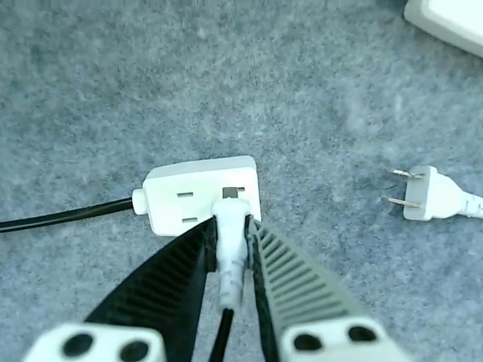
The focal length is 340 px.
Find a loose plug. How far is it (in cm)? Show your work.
Position in the image: (426, 194)
Edges: (435, 167), (435, 218)
Apparent span = 218 - 167 = 51 px
Real span: about 2.2 cm
Depth = focal length * real span / apparent span = 340 * 2.2 / 51 = 14.7 cm
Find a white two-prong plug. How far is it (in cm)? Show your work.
Position in the image: (230, 234)
Edges: (224, 310), (231, 198)
Apparent span = sqrt((231 - 224)^2 + (310 - 198)^2) = 112 px
Real span: about 4.3 cm
Depth = focal length * real span / apparent span = 340 * 4.3 / 112 = 13.1 cm
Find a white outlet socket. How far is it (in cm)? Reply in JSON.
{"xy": [200, 197], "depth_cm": 13.9}
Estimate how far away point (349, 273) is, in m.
0.175
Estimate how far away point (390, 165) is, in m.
0.150
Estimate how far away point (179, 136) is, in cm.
14.9
